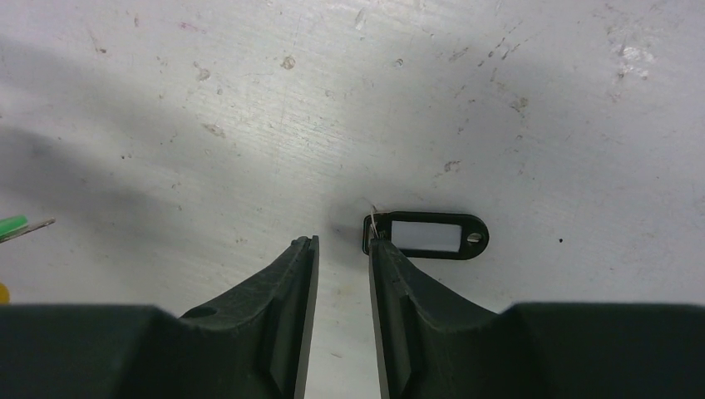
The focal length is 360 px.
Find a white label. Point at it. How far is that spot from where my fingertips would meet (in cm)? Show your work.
Where the fingertips would meet: at (342, 243), depth ≈ 14.9 cm
White label: at (428, 235), depth ≈ 16.1 cm
Ahead = object depth − fingertip depth = 16.1 − 14.9 = 1.2 cm
Right of the fingertips ≈ 3.8 cm
Down from the fingertips ≈ -0.2 cm
Total distance = √(ahead² + right² + down²) = √(1.2² + 3.8² + (-0.2)²) = 4.0 cm
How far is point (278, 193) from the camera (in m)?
0.165
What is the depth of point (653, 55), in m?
0.124
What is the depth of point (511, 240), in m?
0.157
